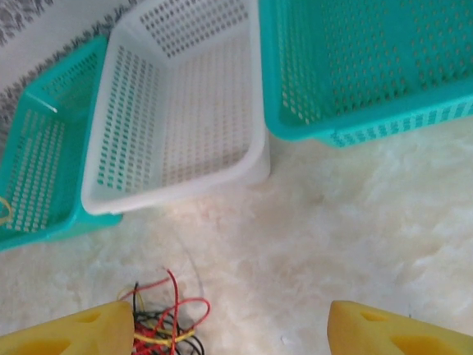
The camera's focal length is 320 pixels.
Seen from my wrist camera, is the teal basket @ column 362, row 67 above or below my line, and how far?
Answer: Up: 0.043 m.
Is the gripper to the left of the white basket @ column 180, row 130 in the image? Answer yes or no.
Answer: No.
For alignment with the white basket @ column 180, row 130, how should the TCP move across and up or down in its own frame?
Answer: Left: 0.075 m, down: 0.058 m.
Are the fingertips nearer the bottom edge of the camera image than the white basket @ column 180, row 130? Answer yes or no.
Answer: Yes.
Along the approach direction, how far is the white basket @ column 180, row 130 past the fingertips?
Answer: 0.436 m.
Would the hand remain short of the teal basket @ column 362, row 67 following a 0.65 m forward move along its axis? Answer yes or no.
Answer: No.
